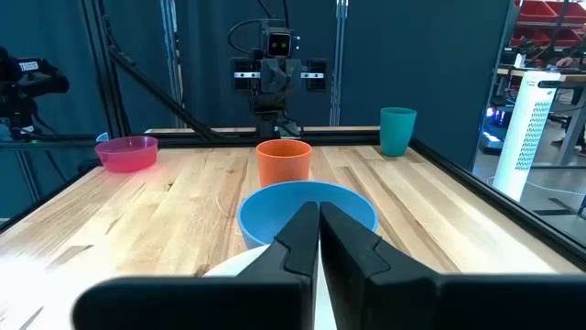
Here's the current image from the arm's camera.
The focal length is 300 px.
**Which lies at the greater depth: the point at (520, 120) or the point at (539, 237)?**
Between the point at (520, 120) and the point at (539, 237), the greater distance from the camera belongs to the point at (520, 120).

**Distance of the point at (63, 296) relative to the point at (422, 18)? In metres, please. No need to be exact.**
In the real scene, the point at (422, 18) and the point at (63, 296) are separated by 1.7 meters, point to point.

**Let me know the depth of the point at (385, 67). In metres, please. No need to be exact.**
In this image, the depth of the point at (385, 67) is roughly 1.5 meters.

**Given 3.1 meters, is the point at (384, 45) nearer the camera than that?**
yes

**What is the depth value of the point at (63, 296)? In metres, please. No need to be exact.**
The point at (63, 296) appears at a camera distance of 0.3 meters.

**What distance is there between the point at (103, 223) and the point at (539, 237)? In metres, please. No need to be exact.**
distance from the point at (103, 223) to the point at (539, 237) is roughly 0.6 meters

